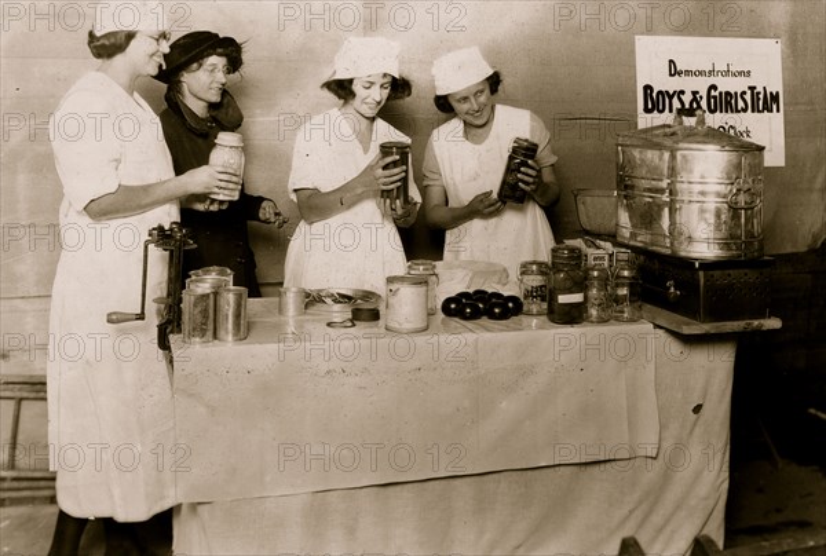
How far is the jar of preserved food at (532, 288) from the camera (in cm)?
312.5
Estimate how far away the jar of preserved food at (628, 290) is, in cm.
310.9
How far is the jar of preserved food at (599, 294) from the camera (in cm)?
305.7
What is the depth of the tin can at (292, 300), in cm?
312.7
